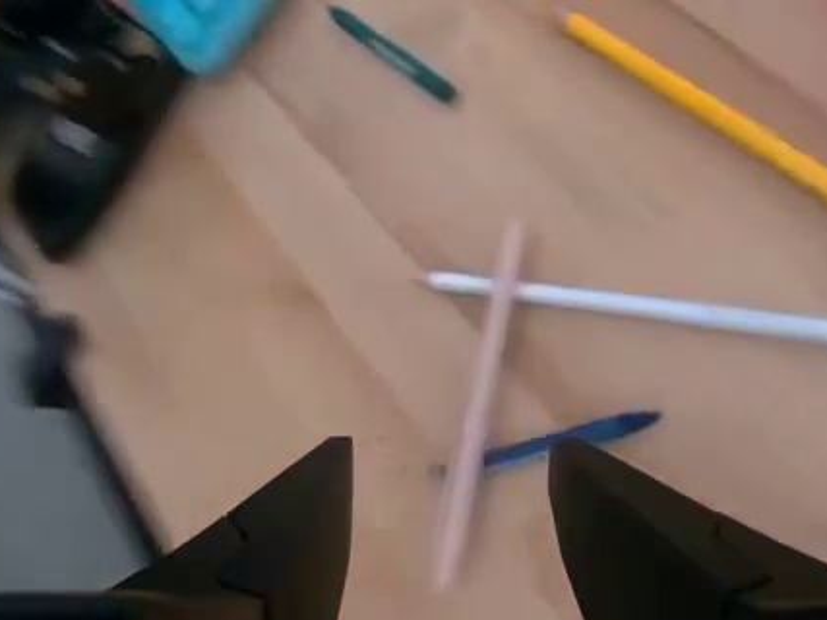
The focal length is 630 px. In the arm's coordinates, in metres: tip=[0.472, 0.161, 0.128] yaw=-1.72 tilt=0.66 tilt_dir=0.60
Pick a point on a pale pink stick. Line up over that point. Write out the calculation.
Pale pink stick: at (479, 396)
Where the gripper would land: (605, 436)
Gap right in the image ~ -0.048 m
Gap up in the image ~ 0.015 m
Image right, in the arm's axes = (cos(yaw), sin(yaw)) = (cos(-1.72), sin(-1.72)) = (-0.149, -0.989)
Image up, in the arm's axes = (-sin(yaw), cos(yaw)) = (0.989, -0.149)
Move = gap right * image right + gap up * image up = -0.048 * (-0.149, -0.989) + 0.015 * (0.989, -0.149) = (0.022, 0.045) m
Goal = tip + move = (0.472, 0.161) + (0.022, 0.045) = (0.494, 0.206) m
Distance to move = sqrt(0.022**2 + 0.045**2) = 0.050 m
Lined up already (within 0.02 m)? 0.050 >= 0.02, so no
